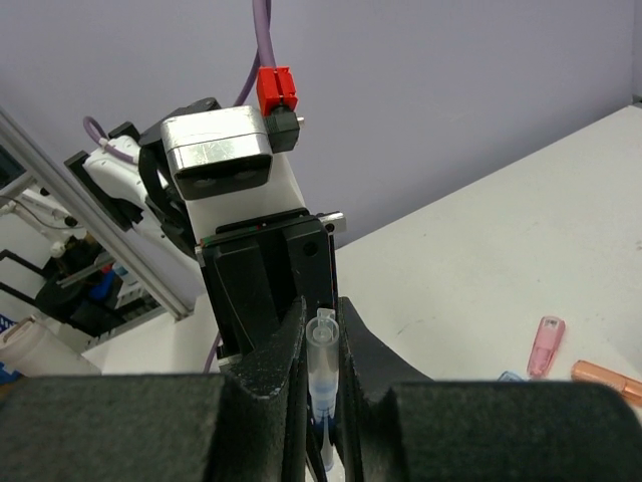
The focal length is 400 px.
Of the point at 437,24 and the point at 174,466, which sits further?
the point at 437,24

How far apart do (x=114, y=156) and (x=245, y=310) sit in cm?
32.7

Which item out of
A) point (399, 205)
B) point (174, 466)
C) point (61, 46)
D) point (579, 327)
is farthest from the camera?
point (399, 205)

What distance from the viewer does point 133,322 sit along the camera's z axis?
929 millimetres

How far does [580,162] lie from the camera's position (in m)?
0.695

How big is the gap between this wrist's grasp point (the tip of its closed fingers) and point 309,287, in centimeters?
4.7

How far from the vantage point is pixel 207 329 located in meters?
0.786

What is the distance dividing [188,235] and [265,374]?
0.811 ft

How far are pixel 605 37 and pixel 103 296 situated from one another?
6.659 ft

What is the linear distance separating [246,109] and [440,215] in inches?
25.02

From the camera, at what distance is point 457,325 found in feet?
1.827

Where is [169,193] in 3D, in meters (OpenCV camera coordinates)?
(-0.104, -0.035, 0.254)

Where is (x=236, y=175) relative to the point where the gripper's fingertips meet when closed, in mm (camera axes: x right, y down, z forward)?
(-39, -49, 22)

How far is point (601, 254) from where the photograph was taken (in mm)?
541

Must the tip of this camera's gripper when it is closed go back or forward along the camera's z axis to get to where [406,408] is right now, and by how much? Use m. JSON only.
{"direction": "back", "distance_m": 0.117}

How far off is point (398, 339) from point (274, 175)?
44.4 centimetres

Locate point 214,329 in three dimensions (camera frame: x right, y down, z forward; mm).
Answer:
(-226, 163, 776)

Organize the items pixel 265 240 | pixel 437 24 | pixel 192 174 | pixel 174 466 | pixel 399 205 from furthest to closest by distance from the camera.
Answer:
pixel 399 205
pixel 437 24
pixel 265 240
pixel 192 174
pixel 174 466

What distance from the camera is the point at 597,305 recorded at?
491 millimetres

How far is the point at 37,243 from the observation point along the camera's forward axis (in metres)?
2.246

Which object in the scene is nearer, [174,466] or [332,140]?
[174,466]

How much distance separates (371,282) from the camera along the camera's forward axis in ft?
2.289

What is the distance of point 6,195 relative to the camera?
0.887 m

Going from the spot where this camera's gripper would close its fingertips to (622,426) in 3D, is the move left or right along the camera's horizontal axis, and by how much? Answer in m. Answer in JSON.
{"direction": "right", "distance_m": 0.025}

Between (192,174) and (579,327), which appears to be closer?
(192,174)

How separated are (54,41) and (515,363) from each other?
770 mm

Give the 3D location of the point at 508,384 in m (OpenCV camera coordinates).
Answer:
(0.015, 0.012, 0.034)
